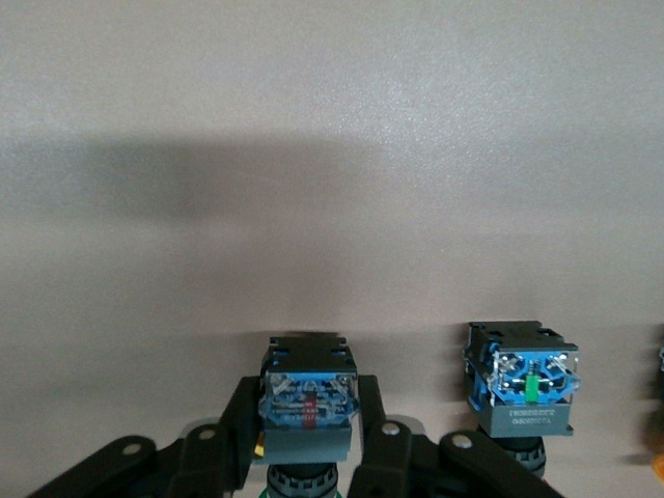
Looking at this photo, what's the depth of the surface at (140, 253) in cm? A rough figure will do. 16 cm
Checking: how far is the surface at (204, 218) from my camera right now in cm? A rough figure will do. 16 cm
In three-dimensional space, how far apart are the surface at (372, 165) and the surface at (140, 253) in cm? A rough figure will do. 10 cm
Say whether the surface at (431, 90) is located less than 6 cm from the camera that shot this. No
